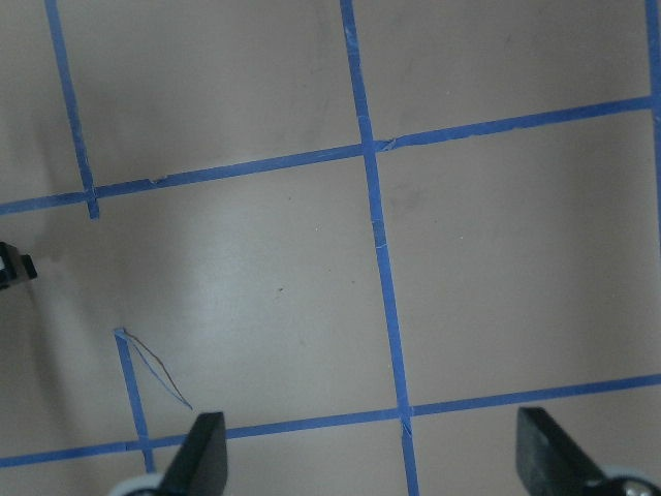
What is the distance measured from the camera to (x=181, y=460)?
0.384 feet

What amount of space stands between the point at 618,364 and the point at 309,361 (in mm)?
275

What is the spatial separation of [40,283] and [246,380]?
206 millimetres

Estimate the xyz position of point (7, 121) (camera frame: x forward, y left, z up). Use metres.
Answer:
(0.415, 0.282, 0.110)

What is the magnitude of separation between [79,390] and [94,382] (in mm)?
17

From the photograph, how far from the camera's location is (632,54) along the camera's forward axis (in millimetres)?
385

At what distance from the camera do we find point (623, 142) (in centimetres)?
39.6

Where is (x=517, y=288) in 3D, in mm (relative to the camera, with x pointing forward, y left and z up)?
(418, -161, -35)

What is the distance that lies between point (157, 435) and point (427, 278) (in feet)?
0.96

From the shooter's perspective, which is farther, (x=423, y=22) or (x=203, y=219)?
(x=203, y=219)

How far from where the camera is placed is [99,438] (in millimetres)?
456

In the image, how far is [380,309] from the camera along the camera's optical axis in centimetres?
42.6

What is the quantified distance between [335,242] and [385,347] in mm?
106

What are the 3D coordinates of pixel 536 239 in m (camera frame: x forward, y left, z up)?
(0.411, -0.174, 0.008)

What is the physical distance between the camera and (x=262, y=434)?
17.68 inches

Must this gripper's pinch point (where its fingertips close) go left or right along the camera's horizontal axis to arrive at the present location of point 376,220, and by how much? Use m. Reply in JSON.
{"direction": "right", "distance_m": 0.026}

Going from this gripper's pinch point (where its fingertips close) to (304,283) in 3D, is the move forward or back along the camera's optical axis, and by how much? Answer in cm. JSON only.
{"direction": "forward", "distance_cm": 26.5}

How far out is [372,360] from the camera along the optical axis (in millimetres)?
433

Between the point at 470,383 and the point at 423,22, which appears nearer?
the point at 423,22

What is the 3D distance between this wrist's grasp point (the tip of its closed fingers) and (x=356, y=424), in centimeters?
30.2

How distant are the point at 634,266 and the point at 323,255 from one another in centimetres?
26.7

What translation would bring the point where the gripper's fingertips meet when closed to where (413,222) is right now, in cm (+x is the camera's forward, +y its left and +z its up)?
(25.3, -5.8, 7.9)

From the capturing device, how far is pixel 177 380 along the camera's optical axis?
1.458 ft

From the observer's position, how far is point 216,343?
437mm
